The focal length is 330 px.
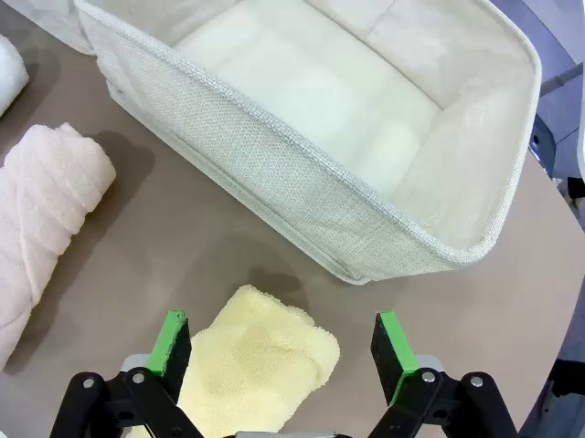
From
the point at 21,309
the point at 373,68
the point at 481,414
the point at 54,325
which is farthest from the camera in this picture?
the point at 373,68

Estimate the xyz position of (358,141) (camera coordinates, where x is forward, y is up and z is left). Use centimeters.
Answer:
(26.9, 7.0, -5.4)

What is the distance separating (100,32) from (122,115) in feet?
0.363

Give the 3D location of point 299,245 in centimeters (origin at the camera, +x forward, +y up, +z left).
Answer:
(24.9, -1.5, -0.4)

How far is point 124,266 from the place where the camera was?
22.6 centimetres

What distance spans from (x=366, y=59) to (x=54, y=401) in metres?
0.415

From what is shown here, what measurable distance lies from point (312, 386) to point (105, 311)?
161 millimetres

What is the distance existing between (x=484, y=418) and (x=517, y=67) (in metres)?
0.261

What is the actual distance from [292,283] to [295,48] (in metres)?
0.203

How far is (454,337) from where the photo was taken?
0.272 metres

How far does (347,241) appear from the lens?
0.190 meters

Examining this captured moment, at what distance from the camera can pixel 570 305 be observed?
0.316m

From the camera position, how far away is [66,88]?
0.228 metres

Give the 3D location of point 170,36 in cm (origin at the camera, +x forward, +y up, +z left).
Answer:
(24.1, 16.5, 10.7)

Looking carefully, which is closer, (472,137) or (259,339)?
(259,339)

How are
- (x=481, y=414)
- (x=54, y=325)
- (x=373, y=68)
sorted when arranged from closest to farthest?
(x=481, y=414) → (x=54, y=325) → (x=373, y=68)

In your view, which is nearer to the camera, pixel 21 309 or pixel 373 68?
pixel 21 309

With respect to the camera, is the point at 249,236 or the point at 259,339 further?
the point at 249,236

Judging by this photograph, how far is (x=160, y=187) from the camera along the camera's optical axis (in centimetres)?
23.8

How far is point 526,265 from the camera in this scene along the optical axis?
0.300m

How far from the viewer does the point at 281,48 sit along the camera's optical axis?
10.47 inches

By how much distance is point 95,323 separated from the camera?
0.709 feet

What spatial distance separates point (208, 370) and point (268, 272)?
0.296ft
